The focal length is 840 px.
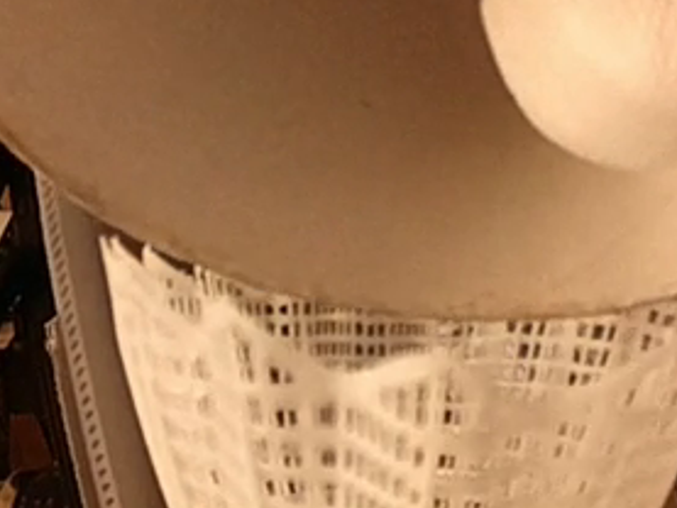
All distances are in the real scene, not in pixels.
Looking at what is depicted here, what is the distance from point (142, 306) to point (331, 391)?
0.017 m

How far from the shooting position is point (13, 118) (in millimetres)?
57

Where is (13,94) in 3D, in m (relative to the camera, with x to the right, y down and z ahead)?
(-0.023, -0.011, 0.056)

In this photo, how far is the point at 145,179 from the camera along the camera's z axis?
0.061 meters

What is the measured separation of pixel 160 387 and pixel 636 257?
3.5 centimetres

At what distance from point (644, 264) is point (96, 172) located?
4.0 centimetres

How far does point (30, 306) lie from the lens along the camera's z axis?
702 mm

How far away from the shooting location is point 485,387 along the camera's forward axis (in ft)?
0.167

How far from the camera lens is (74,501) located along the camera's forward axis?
2.040 ft

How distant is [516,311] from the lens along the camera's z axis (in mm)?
55

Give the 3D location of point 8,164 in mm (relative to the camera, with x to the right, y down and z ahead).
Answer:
(-299, -80, 718)

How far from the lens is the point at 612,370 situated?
0.054 meters

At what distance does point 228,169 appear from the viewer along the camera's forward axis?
6.1 cm

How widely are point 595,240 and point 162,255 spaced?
0.100 ft

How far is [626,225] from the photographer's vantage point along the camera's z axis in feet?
0.189

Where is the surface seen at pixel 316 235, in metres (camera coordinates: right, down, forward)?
(-0.001, -0.001, 0.057)
